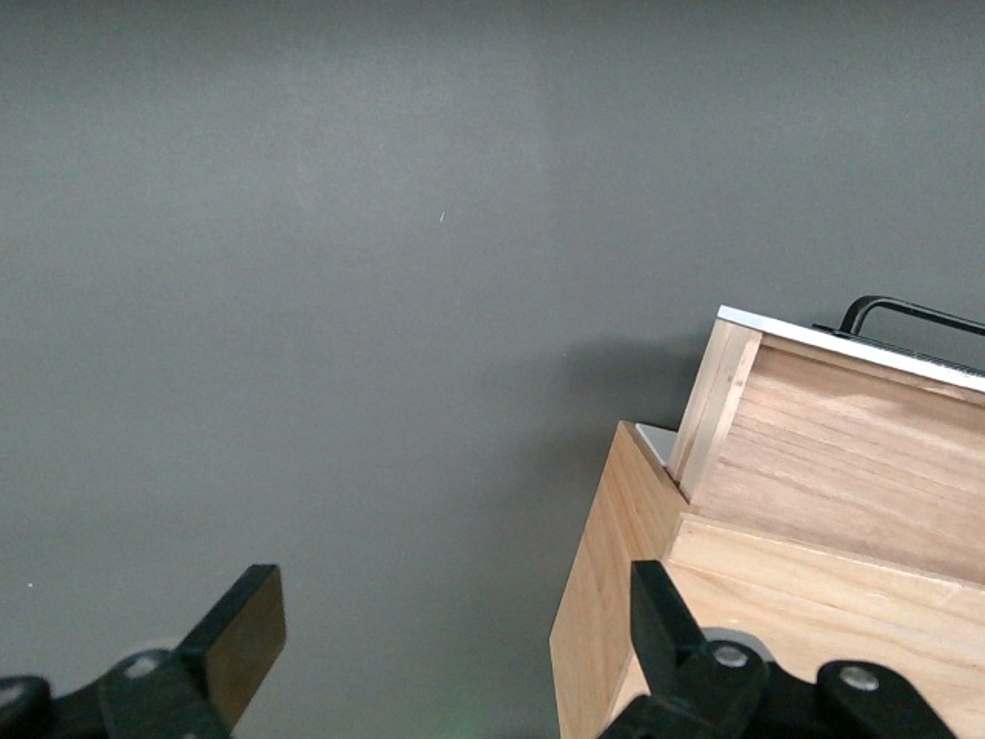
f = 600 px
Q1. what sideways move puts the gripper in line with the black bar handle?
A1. right by 10.1 inches

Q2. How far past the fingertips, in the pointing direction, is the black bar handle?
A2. 9.7 inches

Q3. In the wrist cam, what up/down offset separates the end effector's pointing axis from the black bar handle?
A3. up by 3.4 inches

